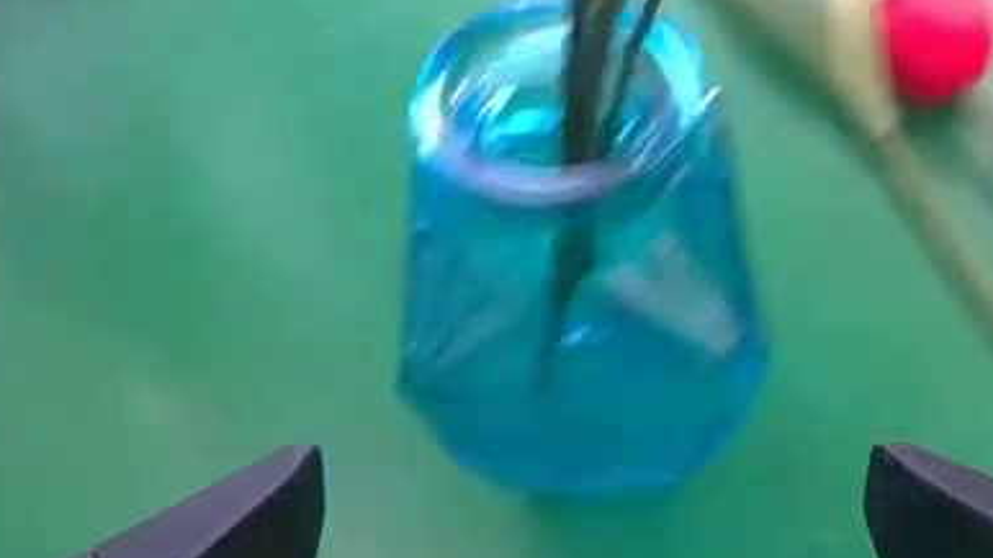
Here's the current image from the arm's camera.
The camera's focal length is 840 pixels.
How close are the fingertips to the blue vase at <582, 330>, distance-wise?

4.5 cm

